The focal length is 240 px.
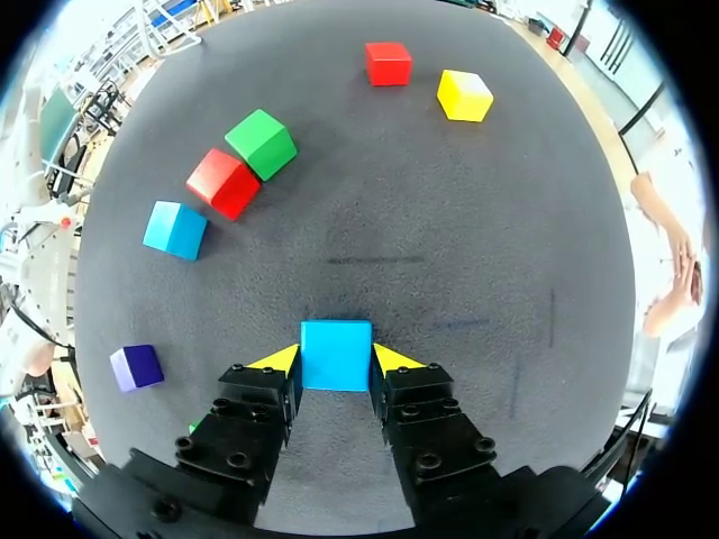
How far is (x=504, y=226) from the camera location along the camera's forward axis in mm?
126

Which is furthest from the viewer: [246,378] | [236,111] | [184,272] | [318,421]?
[236,111]

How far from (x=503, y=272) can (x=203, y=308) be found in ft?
0.62

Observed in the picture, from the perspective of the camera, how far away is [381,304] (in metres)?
0.12

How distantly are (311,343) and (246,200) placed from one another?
0.323 feet

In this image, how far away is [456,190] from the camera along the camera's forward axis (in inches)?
5.22

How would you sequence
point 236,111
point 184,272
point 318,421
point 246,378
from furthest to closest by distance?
point 236,111, point 184,272, point 318,421, point 246,378

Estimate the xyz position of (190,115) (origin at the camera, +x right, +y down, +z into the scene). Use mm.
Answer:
(-156, -149, 170)

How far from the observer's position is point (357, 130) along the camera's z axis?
0.15 metres

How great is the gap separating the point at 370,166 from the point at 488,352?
13.4cm

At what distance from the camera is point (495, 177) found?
5.20 inches

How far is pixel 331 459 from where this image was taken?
0.11 metres

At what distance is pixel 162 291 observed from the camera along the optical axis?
0.14 m

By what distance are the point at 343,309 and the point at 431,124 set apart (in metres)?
0.14

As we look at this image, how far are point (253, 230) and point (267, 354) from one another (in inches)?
2.92

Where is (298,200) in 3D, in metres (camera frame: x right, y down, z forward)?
(-0.027, -0.037, 0.139)

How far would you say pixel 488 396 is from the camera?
0.352ft

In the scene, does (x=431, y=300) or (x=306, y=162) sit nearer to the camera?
(x=431, y=300)

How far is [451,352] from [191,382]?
6.56 inches

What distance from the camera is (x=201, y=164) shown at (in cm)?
11.8

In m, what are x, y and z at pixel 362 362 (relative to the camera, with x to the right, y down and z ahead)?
(0.007, 0.040, 0.088)

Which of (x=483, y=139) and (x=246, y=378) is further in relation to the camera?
(x=483, y=139)

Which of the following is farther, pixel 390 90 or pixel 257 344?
pixel 390 90
